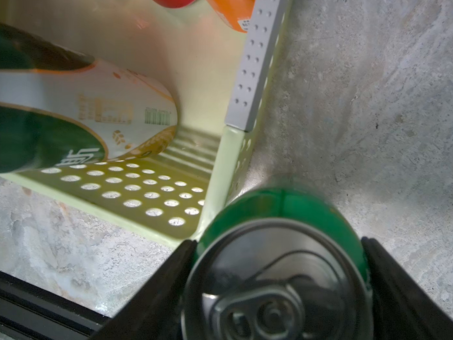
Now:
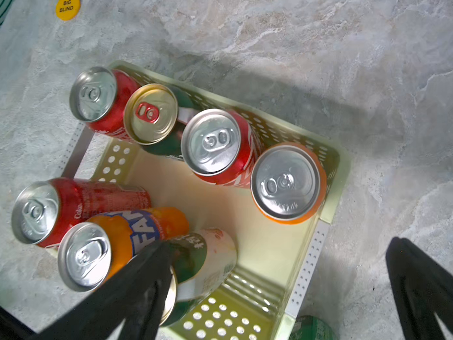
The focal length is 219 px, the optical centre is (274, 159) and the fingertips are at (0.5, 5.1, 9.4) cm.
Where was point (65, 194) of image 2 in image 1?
out of view
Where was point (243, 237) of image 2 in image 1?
[186, 89]
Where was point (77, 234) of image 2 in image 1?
out of view
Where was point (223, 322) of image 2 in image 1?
[157, 187]
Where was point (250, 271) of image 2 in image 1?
[201, 130]
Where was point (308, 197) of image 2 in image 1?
out of view
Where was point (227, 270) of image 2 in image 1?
[155, 120]
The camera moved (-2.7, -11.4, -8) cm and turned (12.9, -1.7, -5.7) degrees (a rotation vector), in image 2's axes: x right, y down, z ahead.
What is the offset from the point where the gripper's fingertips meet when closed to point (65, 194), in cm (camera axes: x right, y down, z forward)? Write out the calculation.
Same point in image 1: out of view, so can't triangulate
Depth by eye ≈ 20.7 cm
Right of the camera ≈ -19.9 cm
Down from the camera ≈ 3.1 cm
From the fingertips = (right, down, depth) − fingertips = (-19.9, 3.1, 20.7) − (0.5, 5.1, 9.4) = (-20.4, -2.0, 11.3) cm
Is that point where the fingertips would close? no
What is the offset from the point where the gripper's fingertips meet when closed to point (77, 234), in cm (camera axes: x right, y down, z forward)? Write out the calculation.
Same point in image 1: out of view, so can't triangulate
Depth by eye ≈ 18.5 cm
Right of the camera ≈ -16.8 cm
Down from the camera ≈ 5.9 cm
From the fingertips = (right, down, depth) − fingertips = (-16.8, 5.9, 18.5) − (0.5, 5.1, 9.4) = (-17.3, 0.8, 9.1) cm
Is that point where the fingertips would close? no
